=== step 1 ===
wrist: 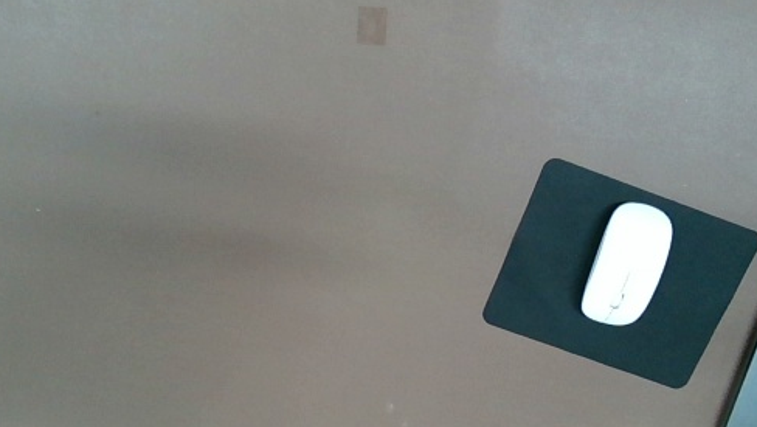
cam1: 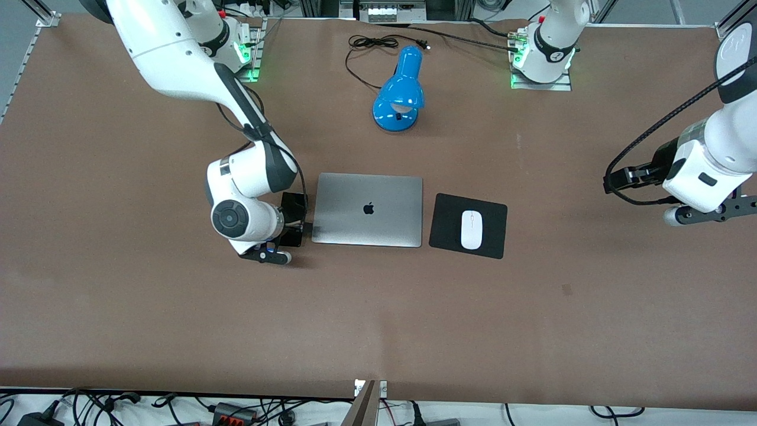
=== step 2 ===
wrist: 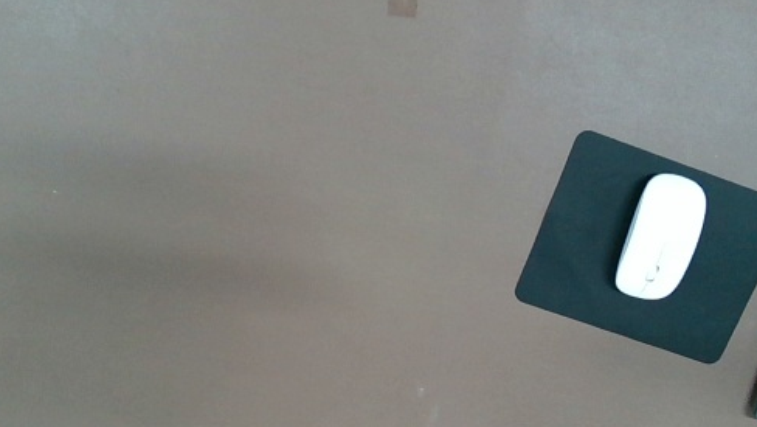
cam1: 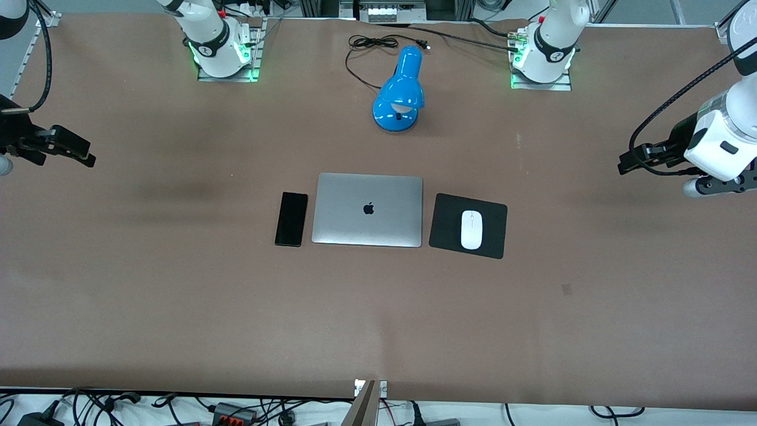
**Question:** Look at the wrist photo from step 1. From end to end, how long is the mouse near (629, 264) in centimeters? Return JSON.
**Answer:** {"value_cm": 11.1}

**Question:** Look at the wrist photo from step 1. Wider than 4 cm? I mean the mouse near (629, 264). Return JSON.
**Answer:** {"value": true}

